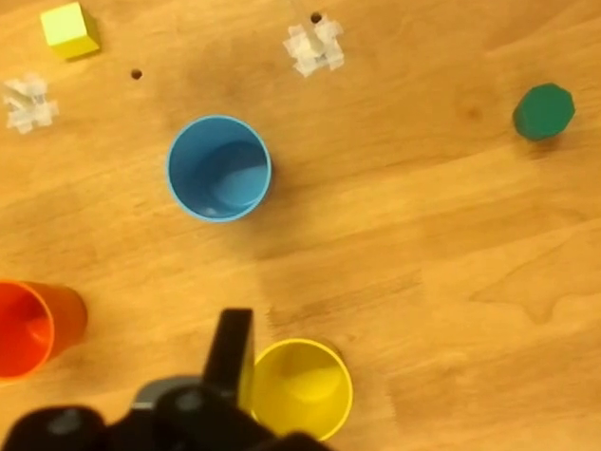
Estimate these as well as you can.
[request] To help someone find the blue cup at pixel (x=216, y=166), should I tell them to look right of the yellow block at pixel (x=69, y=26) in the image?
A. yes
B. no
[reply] A. yes
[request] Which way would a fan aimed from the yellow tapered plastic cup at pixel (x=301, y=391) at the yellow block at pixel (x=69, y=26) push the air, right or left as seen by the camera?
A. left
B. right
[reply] A. left
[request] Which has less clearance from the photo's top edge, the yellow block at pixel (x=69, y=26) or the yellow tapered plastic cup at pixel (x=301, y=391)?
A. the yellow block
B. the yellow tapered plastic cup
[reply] A. the yellow block
